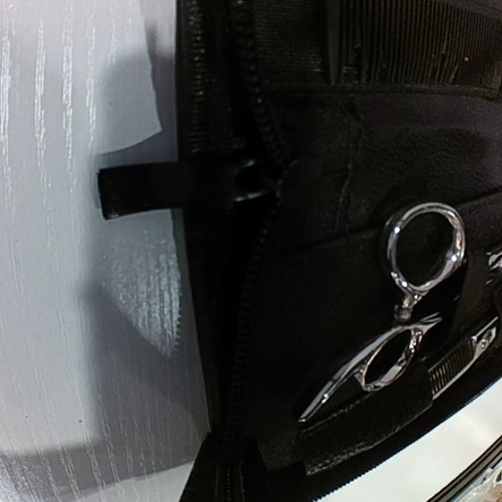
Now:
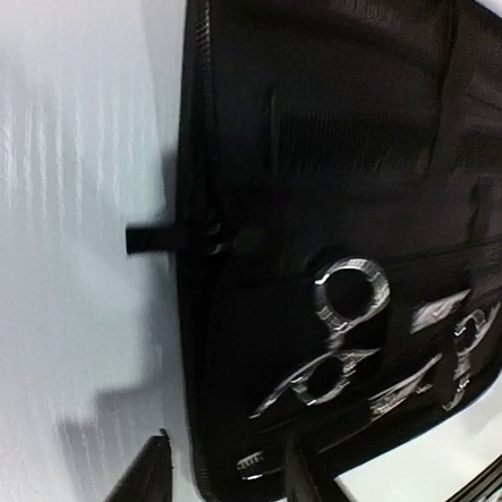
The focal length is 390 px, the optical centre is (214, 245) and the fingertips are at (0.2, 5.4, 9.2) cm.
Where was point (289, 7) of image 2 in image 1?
out of view
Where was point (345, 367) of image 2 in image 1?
[413, 340]
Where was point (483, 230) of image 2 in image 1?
out of view
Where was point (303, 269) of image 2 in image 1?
[366, 221]
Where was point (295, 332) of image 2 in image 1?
[354, 303]
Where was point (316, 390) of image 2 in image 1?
[376, 369]
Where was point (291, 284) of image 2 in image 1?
[350, 242]
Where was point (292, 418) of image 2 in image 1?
[344, 408]
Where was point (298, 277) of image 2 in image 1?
[359, 231]
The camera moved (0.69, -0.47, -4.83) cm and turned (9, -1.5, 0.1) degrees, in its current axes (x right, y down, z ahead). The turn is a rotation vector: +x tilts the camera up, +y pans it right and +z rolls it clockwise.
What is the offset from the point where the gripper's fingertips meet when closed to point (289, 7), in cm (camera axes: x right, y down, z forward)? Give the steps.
In image 1: out of view, so can't triangulate
Depth ≈ 9.6 cm
Right of the camera ≈ 2.2 cm
Down from the camera ≈ -6.8 cm
Offset = (right, down, depth) − fingertips = (2.2, -6.8, 9.6) − (0.2, 5.4, 9.2) = (2.0, -12.2, 0.4) cm
Between the fingers? no
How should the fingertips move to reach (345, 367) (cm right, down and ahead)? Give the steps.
In image 1: (413, 340)
Lens distortion: too large to triangulate
Depth ≈ 13.9 cm
Right of the camera ≈ 5.0 cm
Down from the camera ≈ 4.7 cm
Offset = (right, down, depth) − fingertips = (5.0, 4.7, 13.9) − (0.2, 5.4, 9.2) = (4.8, -0.7, 4.7) cm
Between the fingers? no
